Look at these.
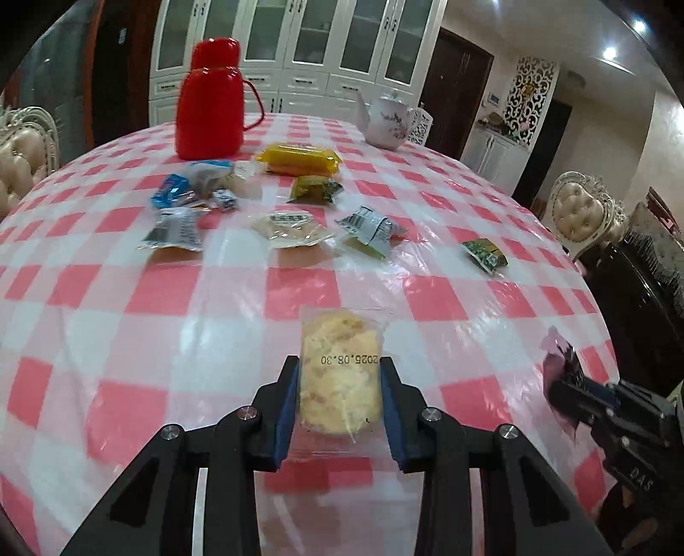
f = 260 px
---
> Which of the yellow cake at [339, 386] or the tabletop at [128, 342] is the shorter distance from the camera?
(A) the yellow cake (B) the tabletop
A
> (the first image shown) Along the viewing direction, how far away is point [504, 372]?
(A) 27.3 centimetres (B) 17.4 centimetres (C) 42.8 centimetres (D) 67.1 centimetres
B
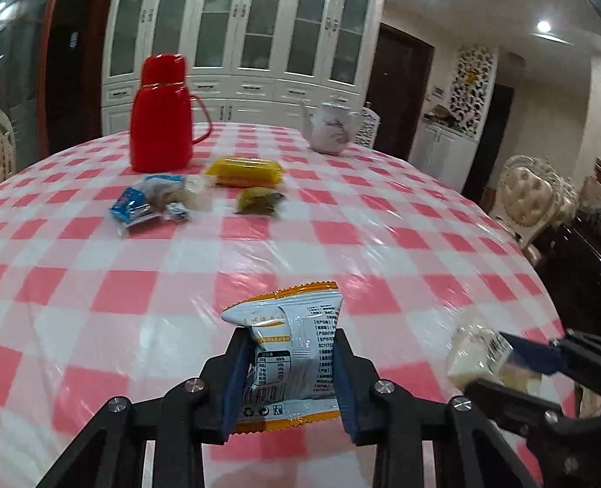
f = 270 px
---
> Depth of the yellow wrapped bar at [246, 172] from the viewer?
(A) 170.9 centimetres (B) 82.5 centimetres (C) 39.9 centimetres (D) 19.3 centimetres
C
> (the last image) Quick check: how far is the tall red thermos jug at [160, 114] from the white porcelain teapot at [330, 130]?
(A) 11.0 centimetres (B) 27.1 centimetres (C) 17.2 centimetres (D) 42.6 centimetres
D
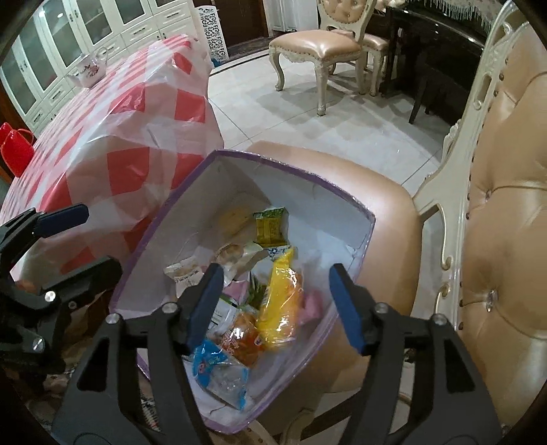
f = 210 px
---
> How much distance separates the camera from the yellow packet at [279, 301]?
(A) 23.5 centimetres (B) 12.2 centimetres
A
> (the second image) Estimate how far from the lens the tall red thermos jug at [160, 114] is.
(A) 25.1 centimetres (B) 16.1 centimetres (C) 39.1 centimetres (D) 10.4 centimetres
C
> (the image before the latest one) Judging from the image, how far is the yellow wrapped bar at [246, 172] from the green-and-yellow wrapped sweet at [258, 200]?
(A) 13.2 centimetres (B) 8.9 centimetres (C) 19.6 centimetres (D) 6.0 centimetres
B
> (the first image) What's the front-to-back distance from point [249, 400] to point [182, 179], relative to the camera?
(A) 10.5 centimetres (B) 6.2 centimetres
A
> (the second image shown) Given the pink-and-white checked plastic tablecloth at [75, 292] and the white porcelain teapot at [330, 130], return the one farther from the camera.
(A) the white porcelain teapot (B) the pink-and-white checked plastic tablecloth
A
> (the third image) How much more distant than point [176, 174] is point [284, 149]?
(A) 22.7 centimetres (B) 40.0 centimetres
A
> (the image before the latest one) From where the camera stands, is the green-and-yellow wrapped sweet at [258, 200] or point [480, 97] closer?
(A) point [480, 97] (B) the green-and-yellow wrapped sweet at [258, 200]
B
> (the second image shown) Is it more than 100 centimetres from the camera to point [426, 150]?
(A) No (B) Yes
B
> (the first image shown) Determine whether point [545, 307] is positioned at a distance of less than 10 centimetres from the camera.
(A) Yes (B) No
B
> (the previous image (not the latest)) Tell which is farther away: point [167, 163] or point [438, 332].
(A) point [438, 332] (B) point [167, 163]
B
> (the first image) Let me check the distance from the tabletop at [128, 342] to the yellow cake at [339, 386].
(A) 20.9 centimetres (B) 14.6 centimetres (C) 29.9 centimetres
B
